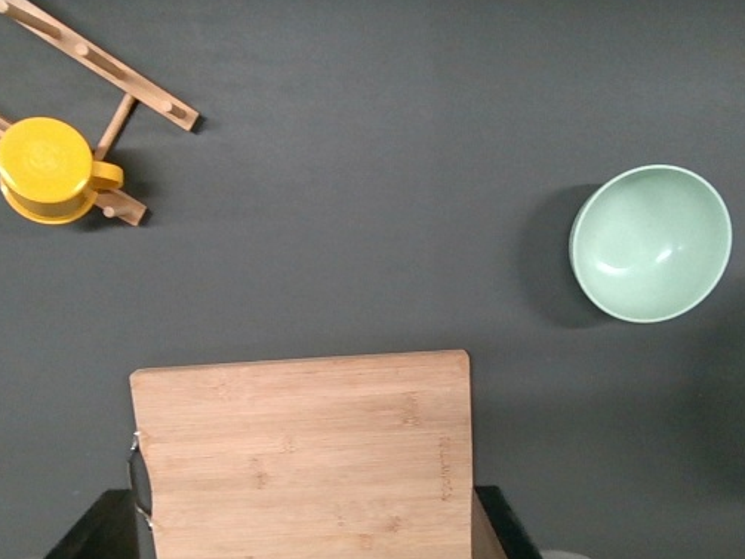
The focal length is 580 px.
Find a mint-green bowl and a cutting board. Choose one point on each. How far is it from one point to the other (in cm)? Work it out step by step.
Mint-green bowl: at (652, 235), depth ≈ 52.4 cm
Cutting board: at (319, 470), depth ≈ 57.4 cm
Offset across the image ≈ 38.4 cm
Depth offset = 57.4 - 52.4 = 5.0 cm
Total distance = √(offset across the image² + depth offset²) = √(38.4² + 5.0²) = 38.7 cm
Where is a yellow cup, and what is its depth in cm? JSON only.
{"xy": [49, 174], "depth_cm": 43.7}
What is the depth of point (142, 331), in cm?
56.6
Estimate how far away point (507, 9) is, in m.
0.504
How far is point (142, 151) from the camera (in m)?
0.534
